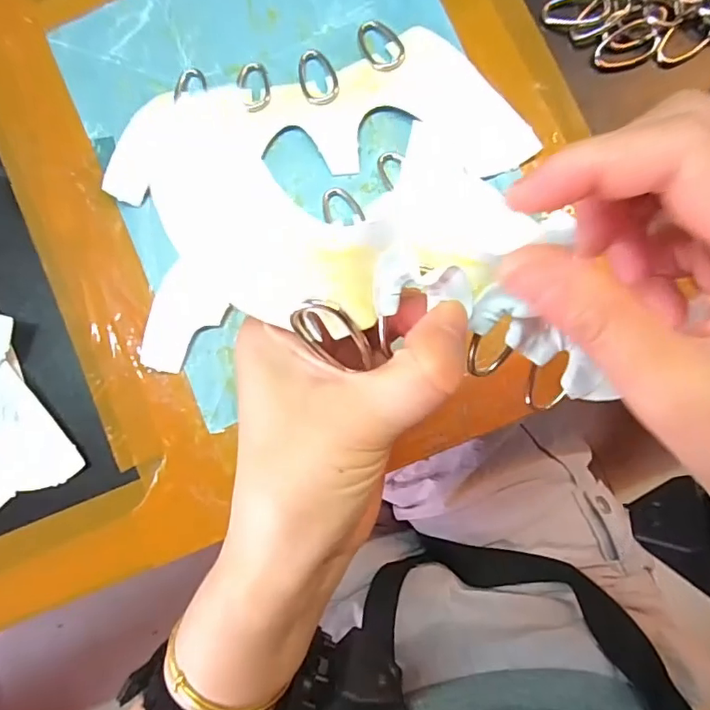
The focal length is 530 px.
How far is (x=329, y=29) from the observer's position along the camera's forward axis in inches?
11.46

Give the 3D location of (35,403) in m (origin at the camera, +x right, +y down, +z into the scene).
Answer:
(-0.168, 0.025, 0.277)

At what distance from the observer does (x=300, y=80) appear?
0.286 meters

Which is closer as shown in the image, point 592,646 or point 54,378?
point 54,378

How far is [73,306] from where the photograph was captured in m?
0.284

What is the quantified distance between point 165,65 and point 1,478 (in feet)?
0.792

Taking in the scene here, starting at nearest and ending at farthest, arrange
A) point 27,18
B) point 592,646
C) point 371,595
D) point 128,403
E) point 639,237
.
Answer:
point 639,237, point 128,403, point 27,18, point 592,646, point 371,595

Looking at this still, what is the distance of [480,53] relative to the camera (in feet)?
0.942

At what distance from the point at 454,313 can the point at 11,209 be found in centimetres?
26.7

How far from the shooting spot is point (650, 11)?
0.273m

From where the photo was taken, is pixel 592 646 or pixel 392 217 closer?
pixel 392 217

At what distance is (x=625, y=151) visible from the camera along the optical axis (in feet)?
0.401

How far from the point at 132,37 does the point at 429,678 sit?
425 mm

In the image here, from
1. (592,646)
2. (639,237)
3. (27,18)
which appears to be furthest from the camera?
(592,646)

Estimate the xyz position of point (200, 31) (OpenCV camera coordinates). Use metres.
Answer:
(-0.087, -0.183, 0.297)

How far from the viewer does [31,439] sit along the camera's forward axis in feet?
0.899

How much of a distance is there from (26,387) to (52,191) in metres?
0.109

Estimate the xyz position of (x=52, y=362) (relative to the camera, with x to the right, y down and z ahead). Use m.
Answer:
(-0.161, 0.004, 0.280)

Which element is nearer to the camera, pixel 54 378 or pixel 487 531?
pixel 54 378

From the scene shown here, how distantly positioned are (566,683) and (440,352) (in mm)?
291

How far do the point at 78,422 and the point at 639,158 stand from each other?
0.273 metres

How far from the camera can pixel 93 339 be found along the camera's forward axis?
0.281 m

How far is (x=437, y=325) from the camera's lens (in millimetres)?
154
